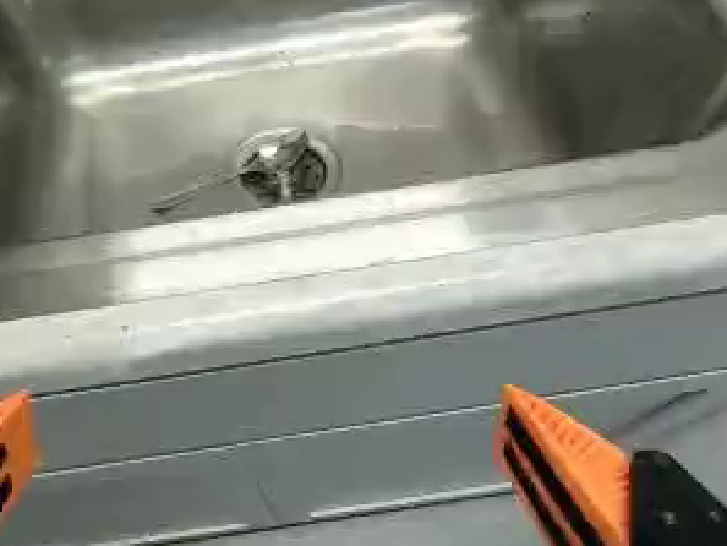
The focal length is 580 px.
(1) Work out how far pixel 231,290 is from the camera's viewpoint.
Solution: 275 millimeters.
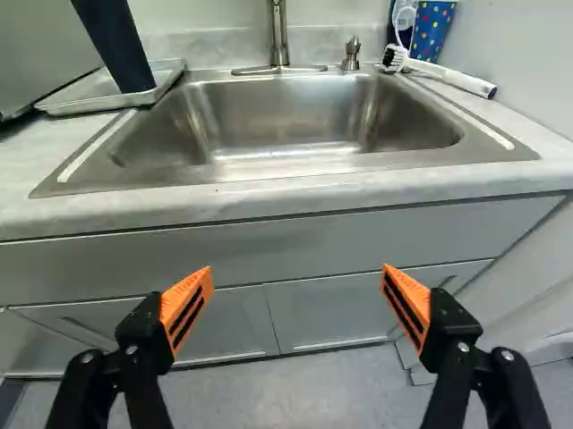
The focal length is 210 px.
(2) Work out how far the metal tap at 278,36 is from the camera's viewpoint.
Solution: 516 millimeters.
